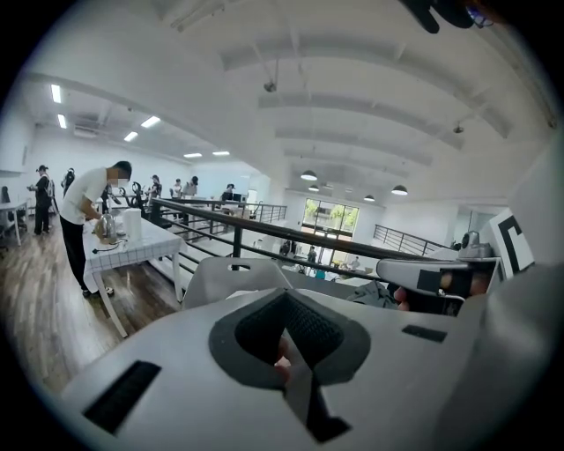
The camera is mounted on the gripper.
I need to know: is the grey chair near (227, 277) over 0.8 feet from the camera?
yes

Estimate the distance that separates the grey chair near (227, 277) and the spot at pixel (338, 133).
~15.6 feet

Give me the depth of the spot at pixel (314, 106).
~8.2 feet

